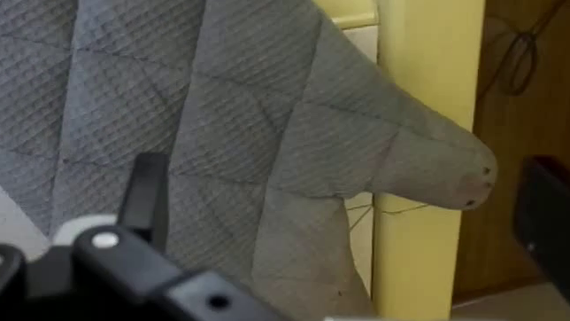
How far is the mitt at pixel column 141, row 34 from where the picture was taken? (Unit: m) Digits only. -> 0.248
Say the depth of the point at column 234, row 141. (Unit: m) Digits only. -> 0.282
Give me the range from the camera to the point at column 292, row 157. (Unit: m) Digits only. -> 0.295
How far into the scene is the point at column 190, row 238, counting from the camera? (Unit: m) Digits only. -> 0.297
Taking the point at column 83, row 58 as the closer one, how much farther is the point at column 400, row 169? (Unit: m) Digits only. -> 0.063
